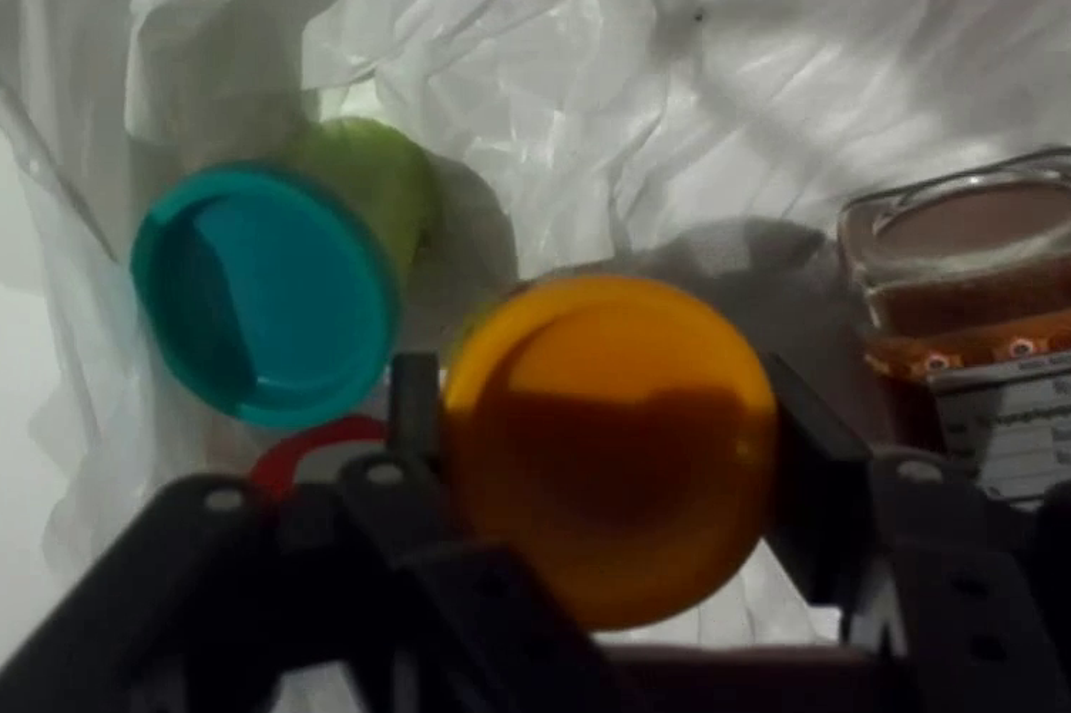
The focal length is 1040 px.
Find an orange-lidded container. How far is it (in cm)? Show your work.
Position in the image: (610, 447)
Opposite edges: (480, 322), (747, 555)
Apparent size = sqrt((747 - 480)^2 + (555 - 322)^2) = 354 px
Actual size ≈ 4.9 cm
Depth = focal length * actual size / apparent size = 1040 * 4.9 / 354 = 14.4 cm
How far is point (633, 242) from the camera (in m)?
0.213
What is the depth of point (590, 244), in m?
0.216
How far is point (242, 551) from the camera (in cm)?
11.0
